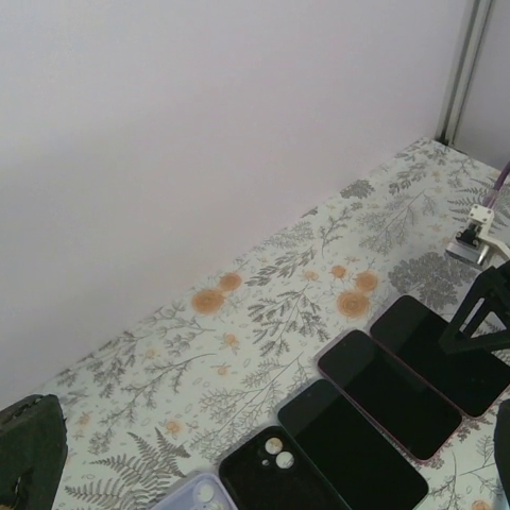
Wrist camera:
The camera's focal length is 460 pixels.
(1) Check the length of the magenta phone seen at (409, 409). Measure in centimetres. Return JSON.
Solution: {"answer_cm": 14.6}
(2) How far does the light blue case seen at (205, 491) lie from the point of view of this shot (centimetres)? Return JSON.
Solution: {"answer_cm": 42.4}
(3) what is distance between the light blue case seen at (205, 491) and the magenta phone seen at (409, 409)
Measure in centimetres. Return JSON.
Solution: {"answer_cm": 21.4}
